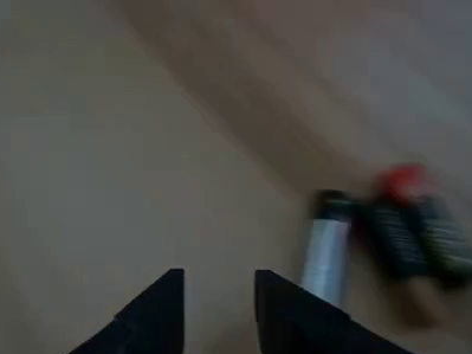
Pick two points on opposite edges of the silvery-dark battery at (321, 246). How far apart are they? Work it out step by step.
Physical size ≈ 1.4 cm
Edges: (309, 244), (345, 250)
Apparent size = √((345 − 309)² + (250 − 244)²) = 36 px
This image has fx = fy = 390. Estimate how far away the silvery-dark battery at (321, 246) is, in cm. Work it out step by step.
Distance from the camera = focal length × physical size / apparent size = 390 × 1.4 / 36 = 15.2 cm
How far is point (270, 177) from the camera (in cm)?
16.4
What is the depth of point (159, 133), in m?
0.178
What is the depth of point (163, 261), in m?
0.156
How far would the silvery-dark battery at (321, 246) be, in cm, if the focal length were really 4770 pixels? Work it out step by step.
Distance from the camera = focal length × physical size / apparent size = 4770 × 1.4 / 36 = 185.5 cm
